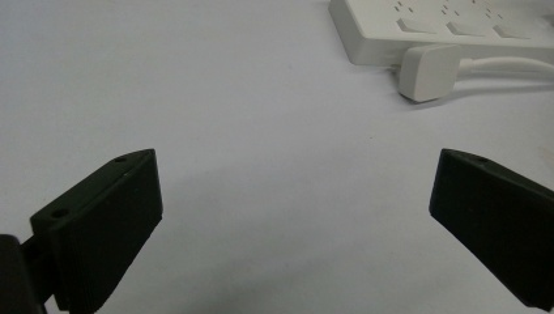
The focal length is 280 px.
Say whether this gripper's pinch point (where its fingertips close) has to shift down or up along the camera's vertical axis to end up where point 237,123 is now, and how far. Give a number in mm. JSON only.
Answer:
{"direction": "up", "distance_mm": 22}

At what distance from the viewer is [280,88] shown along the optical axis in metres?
0.195

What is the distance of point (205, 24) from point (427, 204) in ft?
0.674

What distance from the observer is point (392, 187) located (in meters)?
0.162

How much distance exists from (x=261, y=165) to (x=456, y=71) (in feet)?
0.504

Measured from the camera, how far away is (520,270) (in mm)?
65

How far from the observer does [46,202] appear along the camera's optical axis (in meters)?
0.131

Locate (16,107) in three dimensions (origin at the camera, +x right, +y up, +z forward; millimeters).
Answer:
(-146, 28, 157)

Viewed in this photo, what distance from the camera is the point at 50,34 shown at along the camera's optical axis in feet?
0.637

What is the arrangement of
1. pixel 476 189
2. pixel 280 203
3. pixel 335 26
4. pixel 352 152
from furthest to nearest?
1. pixel 335 26
2. pixel 352 152
3. pixel 280 203
4. pixel 476 189

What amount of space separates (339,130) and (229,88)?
77 mm

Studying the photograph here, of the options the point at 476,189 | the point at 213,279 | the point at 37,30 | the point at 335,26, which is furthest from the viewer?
the point at 335,26

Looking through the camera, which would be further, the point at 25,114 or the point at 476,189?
the point at 25,114

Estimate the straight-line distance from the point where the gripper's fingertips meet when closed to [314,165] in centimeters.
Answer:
5.3

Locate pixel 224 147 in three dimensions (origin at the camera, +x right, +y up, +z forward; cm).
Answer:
(-3.0, 0.6, 16.2)

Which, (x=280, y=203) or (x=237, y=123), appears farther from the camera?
(x=237, y=123)

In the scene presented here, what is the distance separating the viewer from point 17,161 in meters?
0.140

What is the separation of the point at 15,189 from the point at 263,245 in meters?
0.120

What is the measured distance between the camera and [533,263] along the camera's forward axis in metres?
0.063

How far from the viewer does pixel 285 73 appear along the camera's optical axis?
0.670ft

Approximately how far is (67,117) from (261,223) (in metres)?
0.125

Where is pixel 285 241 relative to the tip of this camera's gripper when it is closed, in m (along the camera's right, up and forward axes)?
(-0.006, -0.039, 0.025)

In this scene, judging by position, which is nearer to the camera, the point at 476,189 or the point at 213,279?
the point at 476,189

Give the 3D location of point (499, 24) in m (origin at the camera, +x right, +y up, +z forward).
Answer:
(0.189, 0.113, 0.239)

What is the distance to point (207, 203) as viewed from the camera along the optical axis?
0.142 m

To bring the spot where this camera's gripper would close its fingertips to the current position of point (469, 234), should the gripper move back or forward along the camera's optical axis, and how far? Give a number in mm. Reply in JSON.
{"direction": "back", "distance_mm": 33}

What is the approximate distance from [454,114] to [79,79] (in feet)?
0.835
